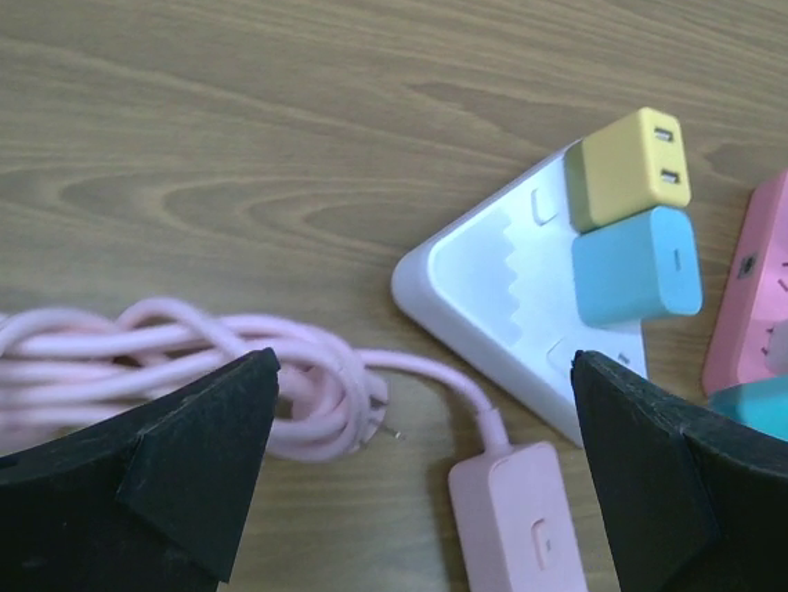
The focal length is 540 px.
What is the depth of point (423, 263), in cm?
20.0
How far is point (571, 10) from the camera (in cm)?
31.4
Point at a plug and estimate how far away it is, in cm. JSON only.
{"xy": [527, 581], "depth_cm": 20.4}
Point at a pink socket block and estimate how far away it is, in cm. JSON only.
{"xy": [772, 287], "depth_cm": 28.7}
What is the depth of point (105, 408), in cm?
17.8
